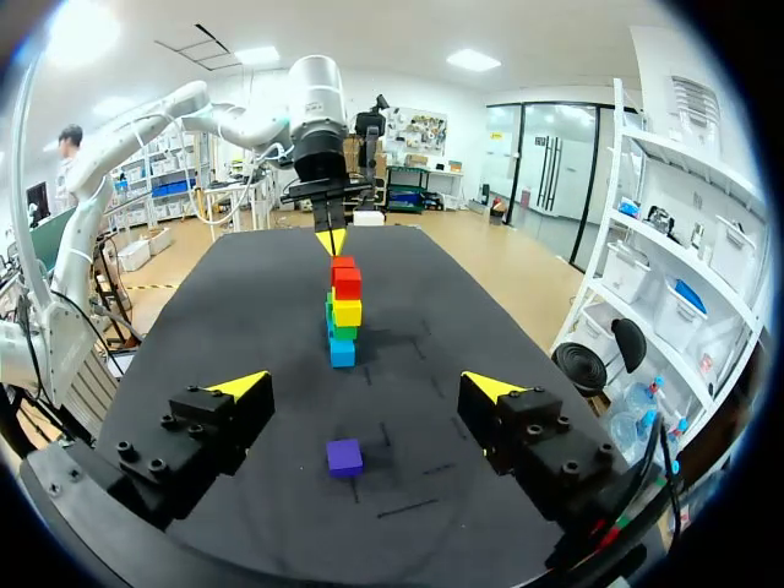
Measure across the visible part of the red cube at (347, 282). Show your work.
Physical span ≈ 3.7 cm
Edge pixels: (347, 268), (347, 299)
Apparent span = 299 − 268 = 31 px
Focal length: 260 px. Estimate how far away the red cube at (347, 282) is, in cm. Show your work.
Distance from the camera = focal length × physical span / apparent span = 260 × 3.7 / 31 = 31.0 cm
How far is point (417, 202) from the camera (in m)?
4.075
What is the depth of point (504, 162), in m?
3.897
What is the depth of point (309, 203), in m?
3.579
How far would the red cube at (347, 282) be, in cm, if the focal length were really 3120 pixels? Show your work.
Distance from the camera = focal length × physical span / apparent span = 3120 × 3.7 / 31 = 372.4 cm
